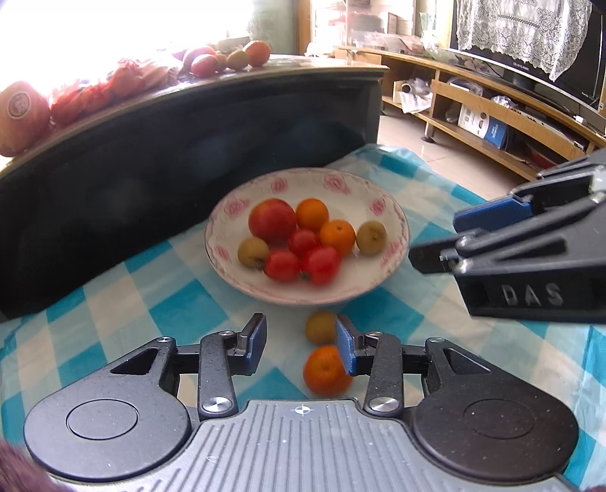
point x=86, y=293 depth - 22.9 cm
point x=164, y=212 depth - 27.4 cm
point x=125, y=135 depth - 20.9 cm
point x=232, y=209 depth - 27.9 cm
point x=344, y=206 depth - 29.6 cm
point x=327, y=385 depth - 16.1 cm
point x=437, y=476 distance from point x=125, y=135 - 29.8 cm
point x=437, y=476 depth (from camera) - 3.5 cm
